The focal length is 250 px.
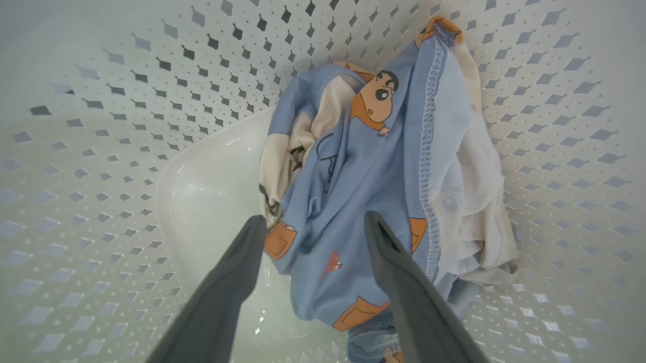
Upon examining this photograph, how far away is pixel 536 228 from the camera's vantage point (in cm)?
14.9

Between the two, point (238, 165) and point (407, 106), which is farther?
point (238, 165)

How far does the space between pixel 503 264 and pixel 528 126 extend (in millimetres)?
88

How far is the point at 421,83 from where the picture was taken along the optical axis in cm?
12.1

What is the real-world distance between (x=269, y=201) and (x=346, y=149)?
45mm

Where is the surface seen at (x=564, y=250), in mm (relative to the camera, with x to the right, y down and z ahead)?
(139, 43, 135)

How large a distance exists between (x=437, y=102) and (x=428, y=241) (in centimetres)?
6.9

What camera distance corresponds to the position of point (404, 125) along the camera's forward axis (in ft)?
0.41

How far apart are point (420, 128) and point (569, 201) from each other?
3.70 inches

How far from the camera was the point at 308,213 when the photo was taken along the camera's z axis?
115mm

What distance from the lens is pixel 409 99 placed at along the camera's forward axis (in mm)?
124

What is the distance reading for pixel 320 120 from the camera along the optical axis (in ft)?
0.41

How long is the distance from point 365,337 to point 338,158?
0.354 feet

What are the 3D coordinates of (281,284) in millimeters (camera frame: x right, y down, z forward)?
(-28, 82, 185)

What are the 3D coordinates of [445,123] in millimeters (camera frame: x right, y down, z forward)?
(62, -25, 122)

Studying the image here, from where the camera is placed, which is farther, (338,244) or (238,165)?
(238,165)

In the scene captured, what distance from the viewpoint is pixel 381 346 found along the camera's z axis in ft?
0.47

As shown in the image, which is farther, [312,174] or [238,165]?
[238,165]

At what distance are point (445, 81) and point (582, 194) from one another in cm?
9.3

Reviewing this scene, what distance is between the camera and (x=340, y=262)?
0.412ft

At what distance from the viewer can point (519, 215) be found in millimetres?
157
